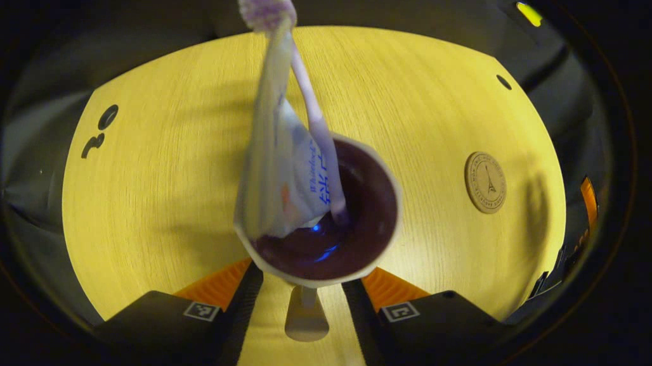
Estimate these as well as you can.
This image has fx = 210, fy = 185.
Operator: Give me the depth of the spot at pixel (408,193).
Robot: about 19.5 centimetres
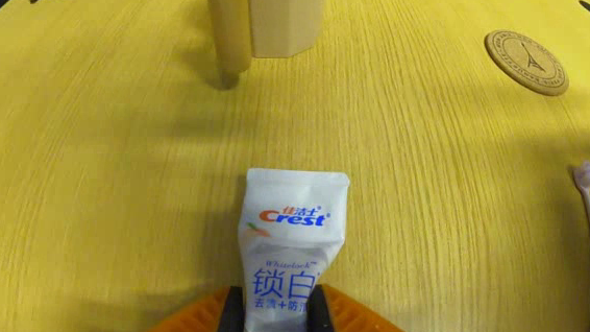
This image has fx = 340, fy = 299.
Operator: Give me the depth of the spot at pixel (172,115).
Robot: about 19.5 centimetres
